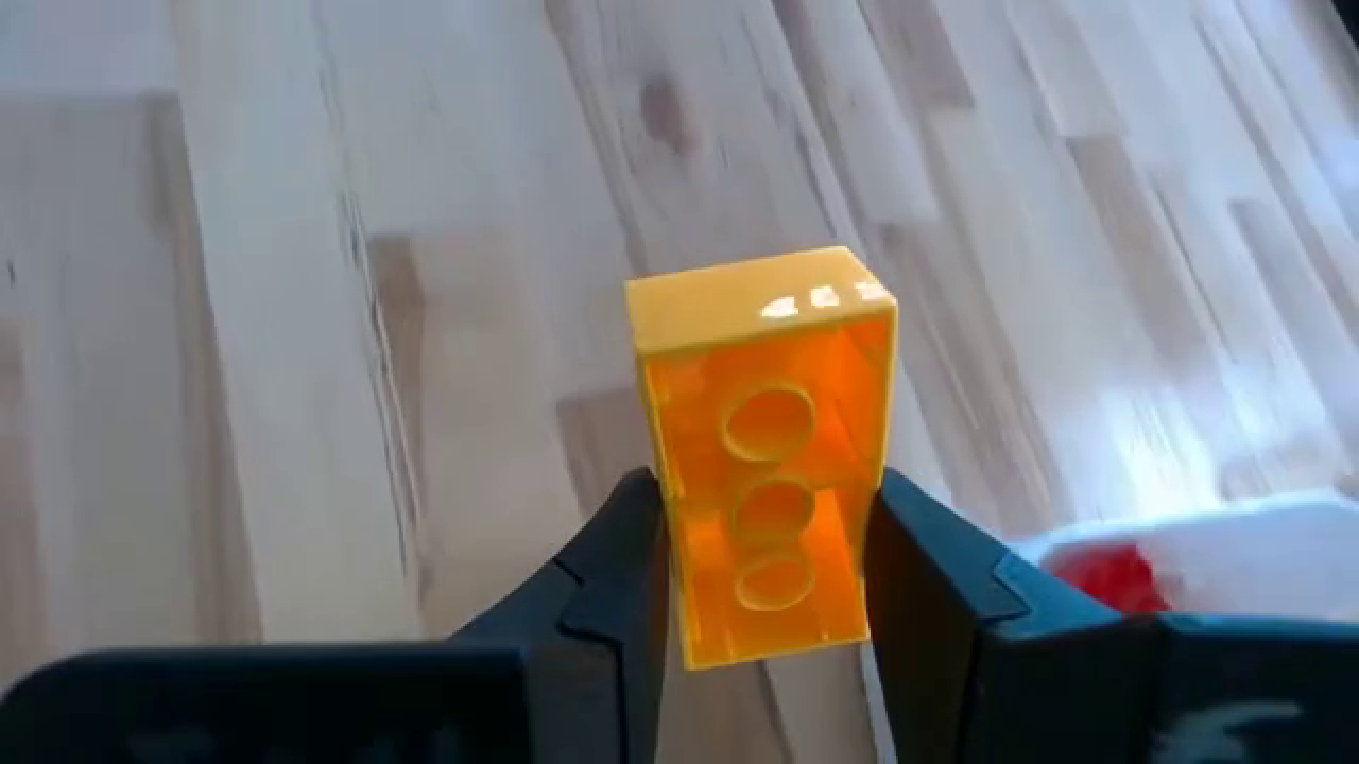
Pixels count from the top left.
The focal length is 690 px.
- the yellow-orange block at column 761, row 332 how wide
Give it in cm.
- Approximately 3.0 centimeters
- How far away from the viewer does the yellow-orange block at column 761, row 332 sit? Give it in cm.
- Approximately 8.3 centimeters
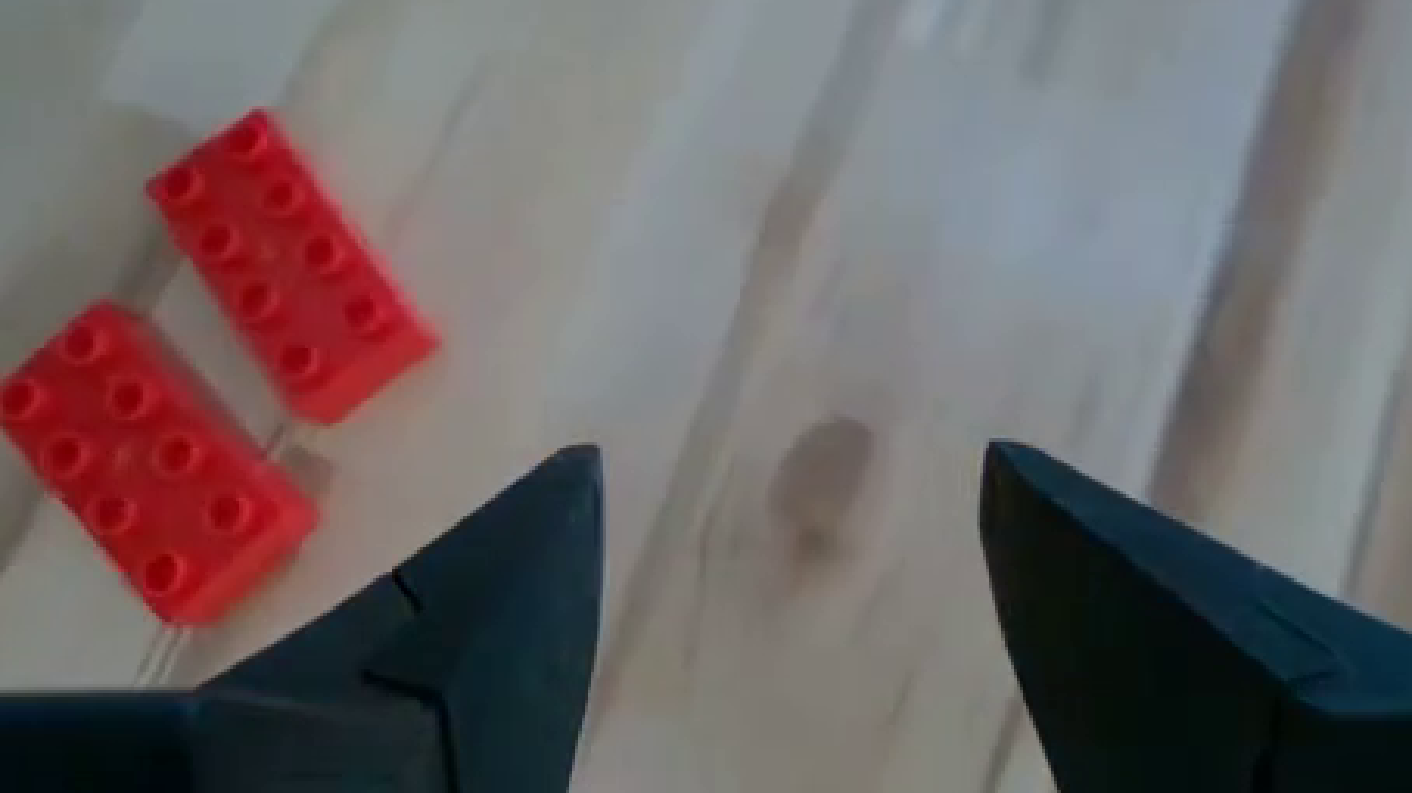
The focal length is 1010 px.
- How far away from the viewer does the red studded block at column 188, row 508 sit? Give it in cm.
- Approximately 19.7 centimeters
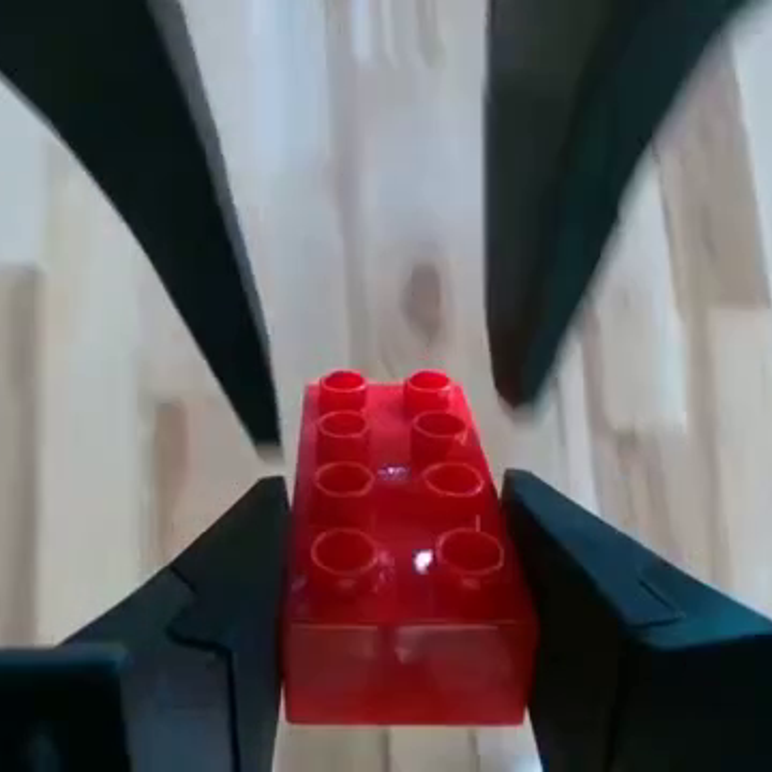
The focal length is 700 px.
- How far away from the viewer does the red block at column 410, row 622 sit? Give it in cm.
- Approximately 7.9 centimeters
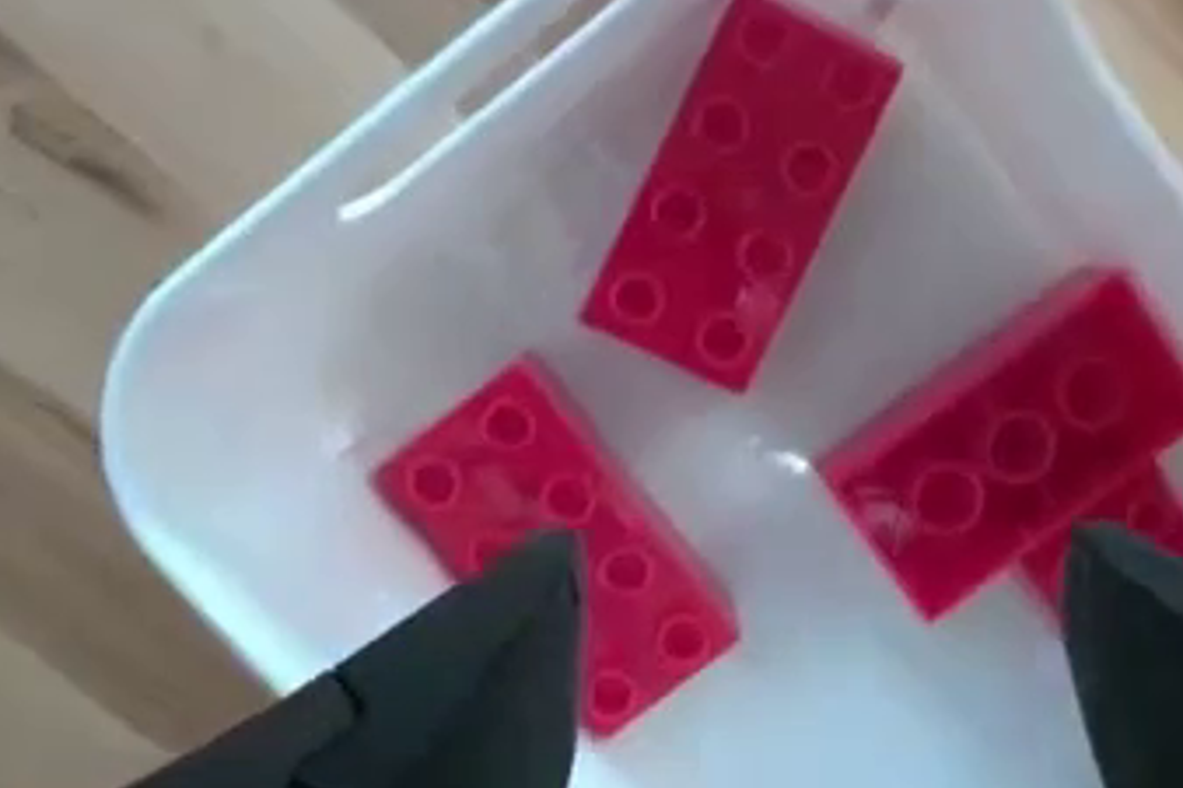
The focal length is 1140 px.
- How far away from the viewer does the red block at column 771, row 127 sit? Give it in cm.
- Approximately 19.3 centimeters
